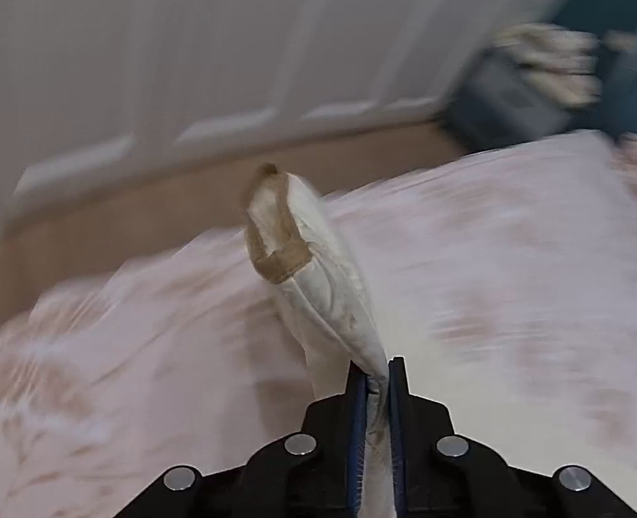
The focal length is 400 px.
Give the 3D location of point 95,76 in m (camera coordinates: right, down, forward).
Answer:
(-0.424, -0.331, 0.591)

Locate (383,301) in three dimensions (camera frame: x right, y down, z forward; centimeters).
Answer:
(4.6, 3.0, 27.7)

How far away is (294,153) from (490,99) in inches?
33.86

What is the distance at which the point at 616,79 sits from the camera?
1.08 metres

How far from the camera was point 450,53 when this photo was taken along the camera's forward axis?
1.23 metres

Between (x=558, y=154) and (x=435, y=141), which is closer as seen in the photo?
(x=558, y=154)

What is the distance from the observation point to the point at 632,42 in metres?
1.02

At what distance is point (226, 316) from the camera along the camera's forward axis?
228 millimetres

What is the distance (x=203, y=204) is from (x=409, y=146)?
2.658 feet

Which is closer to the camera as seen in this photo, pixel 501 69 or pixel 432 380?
pixel 432 380

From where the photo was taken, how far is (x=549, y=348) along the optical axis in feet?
1.04

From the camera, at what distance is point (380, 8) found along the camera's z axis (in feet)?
2.90

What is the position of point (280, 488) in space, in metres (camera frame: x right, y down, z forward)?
(-0.008, 0.042, 0.064)

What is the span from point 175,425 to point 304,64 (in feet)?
3.05

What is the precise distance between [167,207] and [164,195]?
0.119ft

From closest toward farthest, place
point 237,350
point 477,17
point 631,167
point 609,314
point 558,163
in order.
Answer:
point 237,350 < point 609,314 < point 558,163 < point 631,167 < point 477,17

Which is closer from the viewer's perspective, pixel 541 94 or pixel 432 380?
pixel 432 380

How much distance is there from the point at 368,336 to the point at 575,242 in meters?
0.50

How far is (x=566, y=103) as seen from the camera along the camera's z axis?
117.3 centimetres

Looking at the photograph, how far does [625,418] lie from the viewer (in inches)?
11.97

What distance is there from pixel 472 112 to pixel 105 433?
1633mm

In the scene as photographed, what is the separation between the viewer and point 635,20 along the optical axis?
3.382 ft

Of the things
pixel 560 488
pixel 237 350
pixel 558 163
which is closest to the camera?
pixel 560 488
